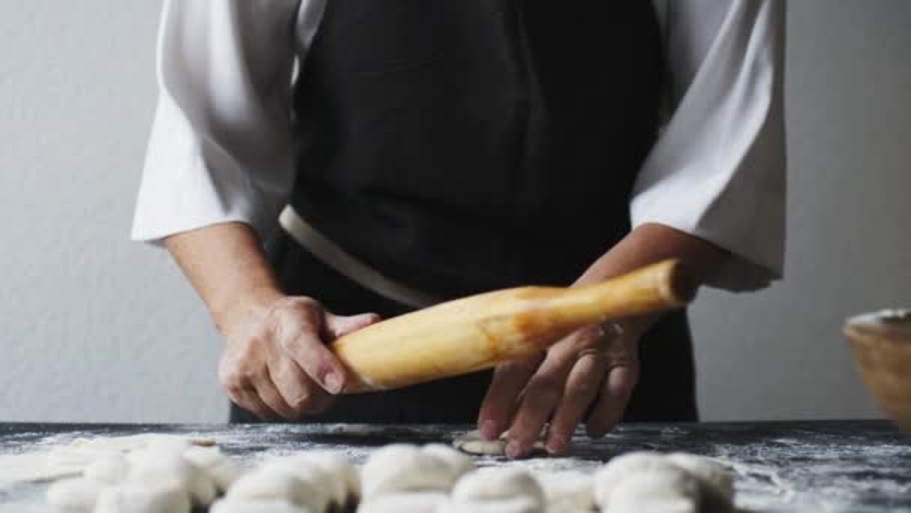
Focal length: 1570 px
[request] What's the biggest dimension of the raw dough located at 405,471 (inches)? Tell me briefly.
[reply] I'd guess 2 inches.
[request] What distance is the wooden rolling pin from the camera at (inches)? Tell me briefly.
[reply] 42 inches, roughly.
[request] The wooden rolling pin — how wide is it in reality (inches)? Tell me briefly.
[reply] I'd say 2 inches.
